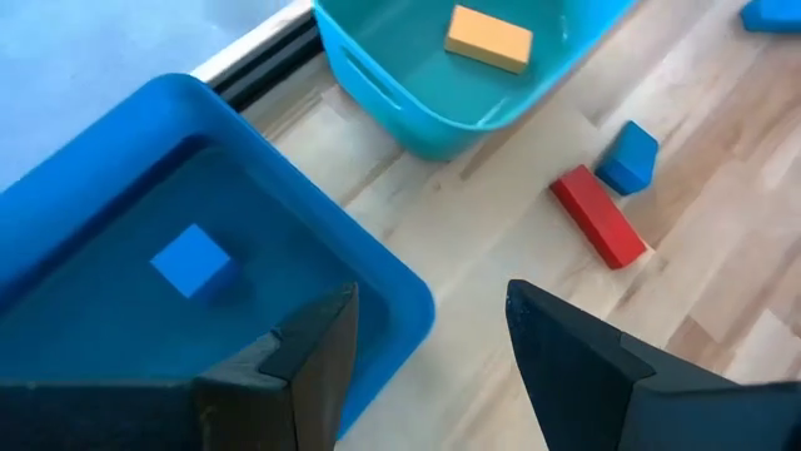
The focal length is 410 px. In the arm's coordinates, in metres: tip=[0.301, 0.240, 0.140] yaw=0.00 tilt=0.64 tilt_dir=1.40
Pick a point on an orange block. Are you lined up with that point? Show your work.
Orange block: pixel (492, 36)
Where the gripper would land if lowered straight down: (389, 325)
Gap right in the picture: about 0.071 m
Gap up in the picture: about 0.204 m
Picture right, in the arm's axes = (cos(yaw), sin(yaw)) = (cos(0.00), sin(0.00)) = (1.000, 0.000)
Picture up, in the arm's axes = (-sin(yaw), cos(yaw)) = (0.000, 1.000)
Move = gap right * picture right + gap up * picture up = 0.071 * (1.000, 0.000) + 0.204 * (0.000, 1.000) = (0.071, 0.204) m
New position = tip + move = (0.301, 0.240) + (0.071, 0.204) = (0.372, 0.444) m
Distance to move = sqrt(0.071^2 + 0.204^2) = 0.216 m
Lined up (within 0.02 m)? 0.216 >= 0.02, so no
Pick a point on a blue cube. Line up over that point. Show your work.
Blue cube: pixel (189, 262)
Where the gripper would land if lowered straight down: (389, 325)
Gap right in the picture: about -0.111 m
Gap up in the picture: about 0.030 m
Picture right, in the arm's axes = (cos(yaw), sin(yaw)) = (cos(0.00), sin(0.00)) = (1.000, 0.000)
Picture up, in the arm's axes = (-sin(yaw), cos(yaw)) = (0.000, 1.000)
Move = gap right * picture right + gap up * picture up = -0.111 * (1.000, 0.000) + 0.030 * (0.000, 1.000) = (-0.111, 0.030) m
New position = tip + move = (0.301, 0.240) + (-0.111, 0.030) = (0.190, 0.270) m
Distance to move = sqrt((-0.111)^2 + 0.030^2) = 0.115 m
Lined up before the move (within 0.02 m)? 0.115 >= 0.02, so no
